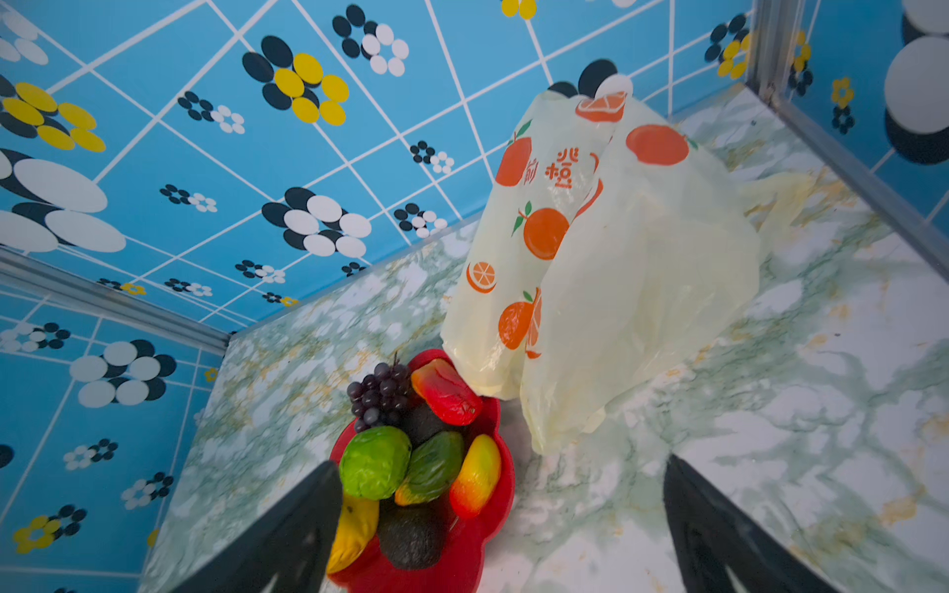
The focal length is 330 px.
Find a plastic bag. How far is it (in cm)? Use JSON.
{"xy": [618, 254], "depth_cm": 22.3}
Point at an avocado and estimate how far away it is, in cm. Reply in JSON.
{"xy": [410, 532], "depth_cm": 32.3}
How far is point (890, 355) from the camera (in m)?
0.265
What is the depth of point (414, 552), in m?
0.315
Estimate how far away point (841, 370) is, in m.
0.275
